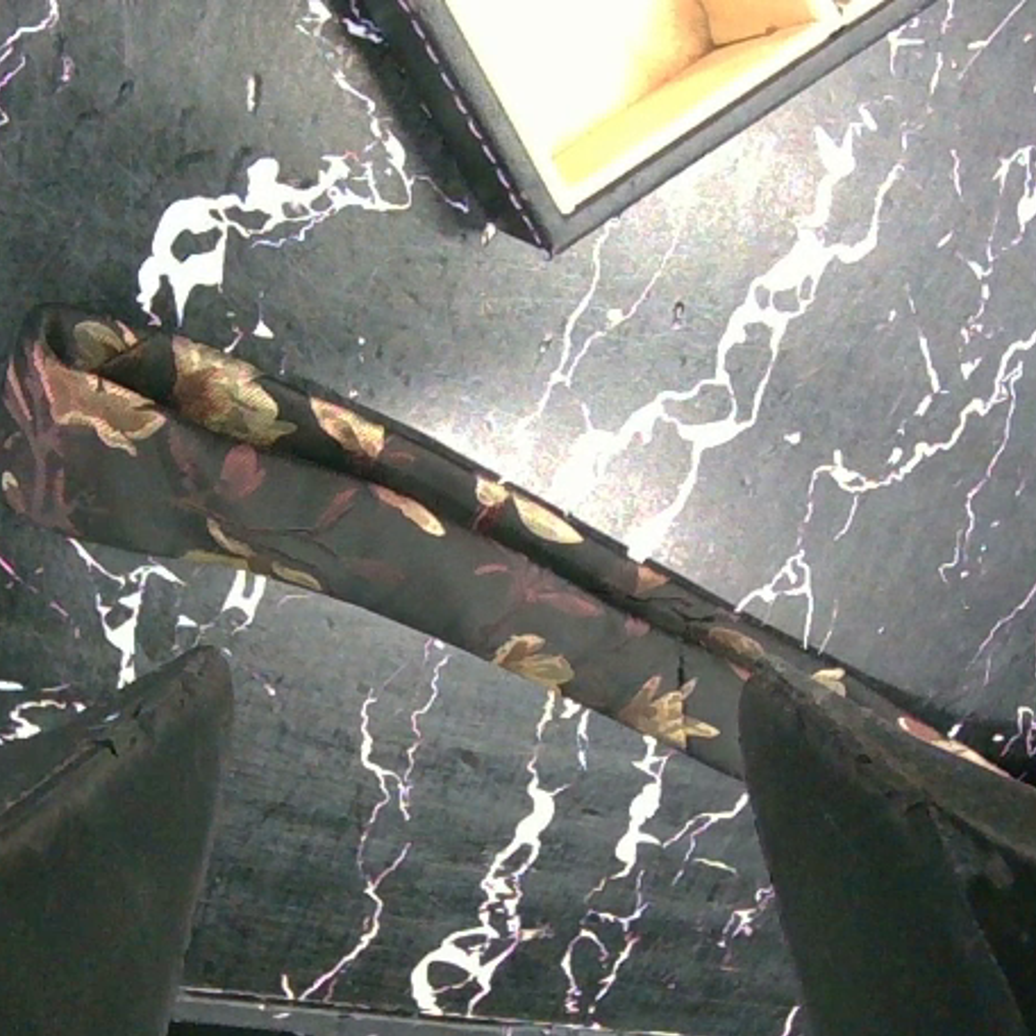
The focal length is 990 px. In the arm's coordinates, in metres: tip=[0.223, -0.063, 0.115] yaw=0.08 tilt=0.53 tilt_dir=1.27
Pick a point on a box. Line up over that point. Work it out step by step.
Box: pixel (585, 92)
Going straight down, the gripper lands at: (403, 485)
Error right in the picture ≈ 0.043 m
Error up in the picture ≈ 0.086 m
Picture right, in the arm's axes = (cos(yaw), sin(yaw)) = (cos(0.08), sin(0.08)) = (0.997, 0.080)
Picture up, in the arm's axes = (-sin(yaw), cos(yaw)) = (-0.080, 0.997)
Move = error right × picture right + error up × picture up = 0.043 × (0.997, 0.080) + 0.086 × (-0.080, 0.997) = (0.036, 0.089) m
Target = tip + move = (0.223, -0.063) + (0.036, 0.089) = (0.259, 0.026) m
Length of the move = √(0.036² + 0.089²) = 0.096 m
Lined up already (within 0.02 m)? 0.096 ≥ 0.02, so no
